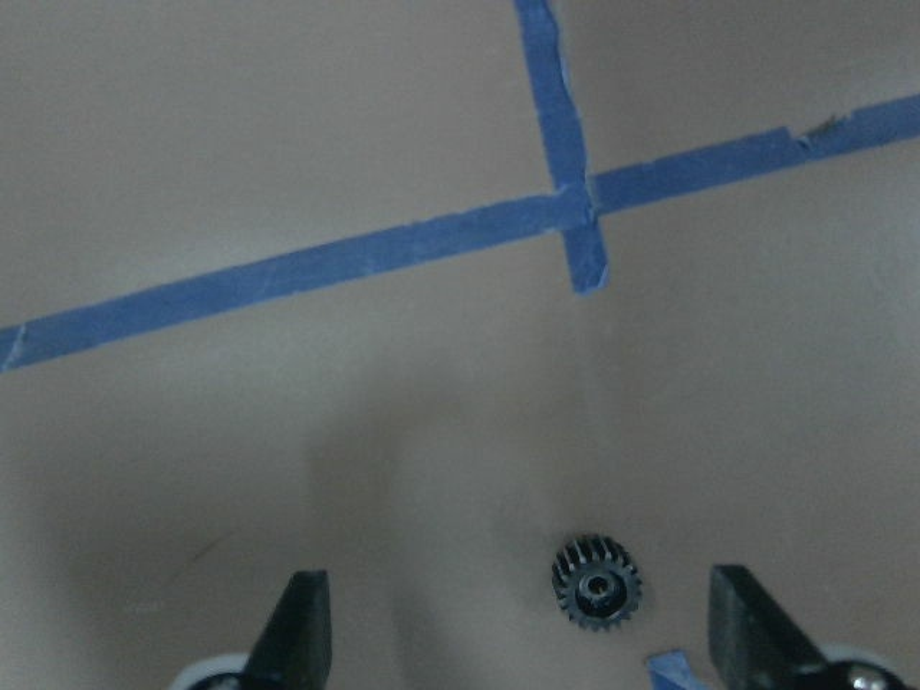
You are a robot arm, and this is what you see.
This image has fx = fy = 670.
Question: Work out how far the small black toothed bearing gear is from the camera's viewpoint. (Unit: inches) Digits only.
Answer: 6.8

Question: need width of the small black toothed bearing gear
(Unit: inches) Digits only.
Answer: 0.9

